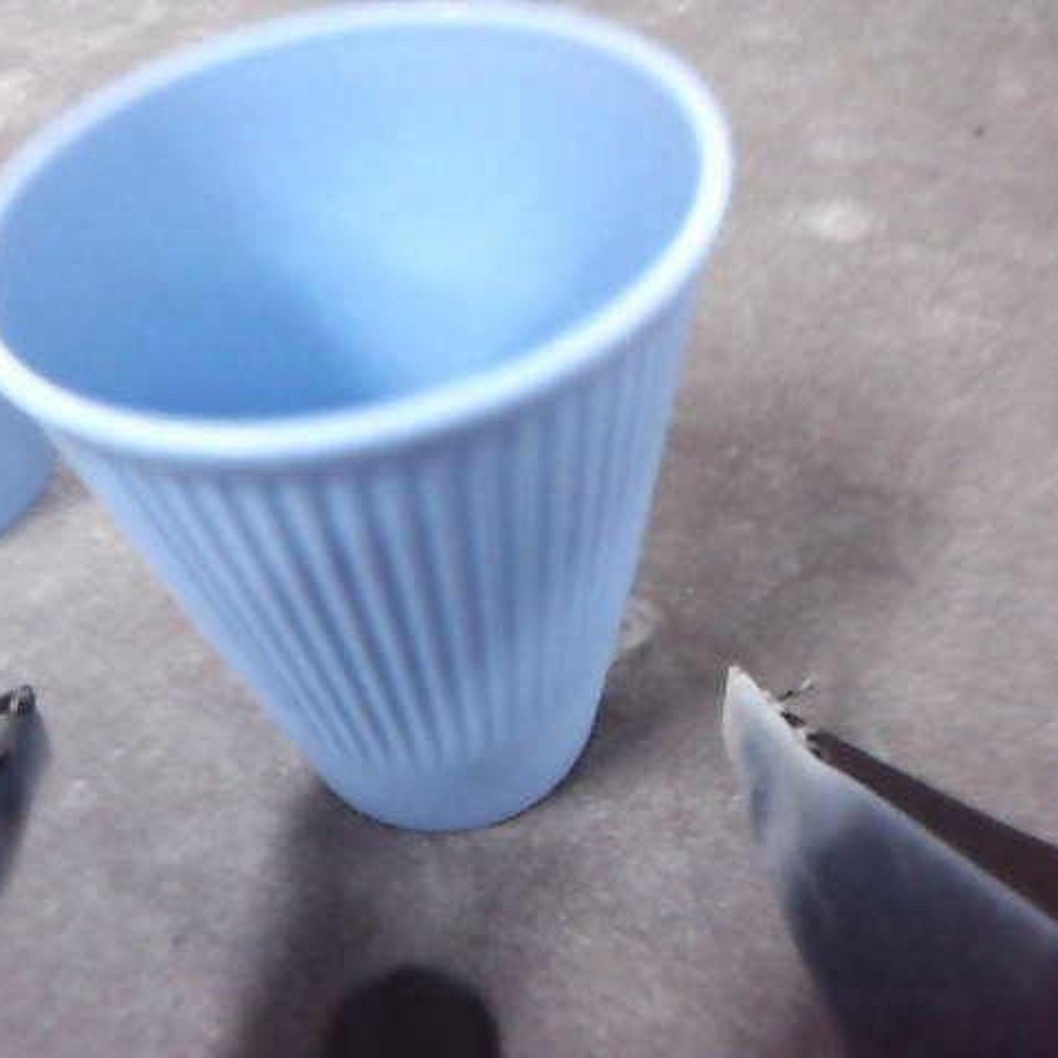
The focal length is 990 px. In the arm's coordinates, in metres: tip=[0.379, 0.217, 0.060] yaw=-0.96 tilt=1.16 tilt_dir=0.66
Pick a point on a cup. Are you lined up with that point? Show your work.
Cup: pixel (331, 292)
Spot straight below the gripper: (395, 717)
Gap right in the image: about -0.007 m
Gap up in the image: about 0.061 m
Image right, in the arm's axes = (cos(yaw), sin(yaw)) = (cos(-0.96), sin(-0.96)) = (0.574, -0.819)
Image up, in the arm's axes = (-sin(yaw), cos(yaw)) = (0.819, 0.574)
Move = gap right * image right + gap up * image up = -0.007 * (0.574, -0.819) + 0.061 * (0.819, 0.574) = (0.046, 0.041) m
Target = tip + move = (0.379, 0.217) + (0.046, 0.041) = (0.425, 0.258) m
Length of the move = sqrt(0.046^2 + 0.041^2) = 0.062 m
Lined up (within 0.02 m)? 0.062 >= 0.02, so no
